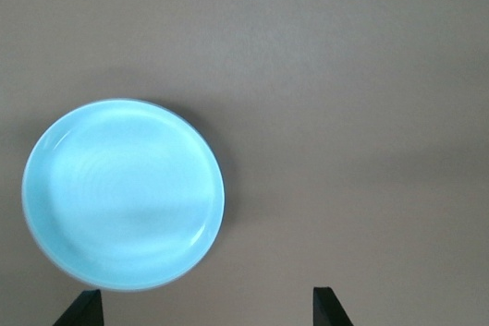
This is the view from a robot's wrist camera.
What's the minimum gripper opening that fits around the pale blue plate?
189 mm
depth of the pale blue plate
353 mm
